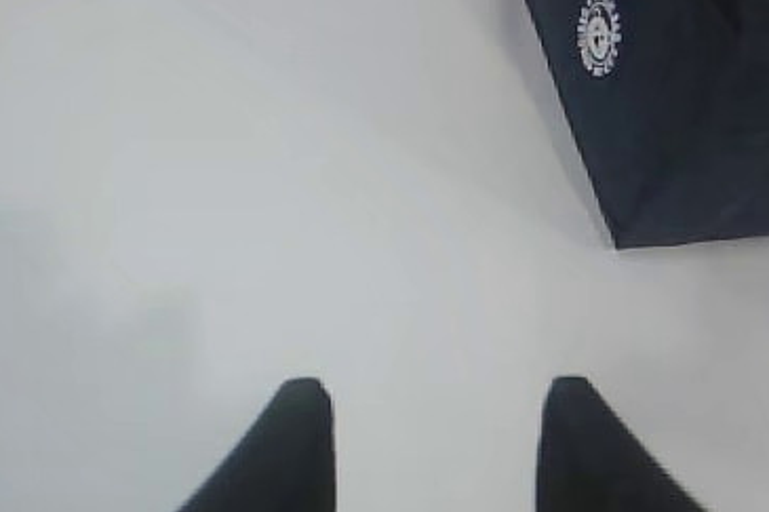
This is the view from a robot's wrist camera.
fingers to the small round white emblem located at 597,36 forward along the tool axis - 303 mm
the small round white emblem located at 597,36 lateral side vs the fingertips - Right
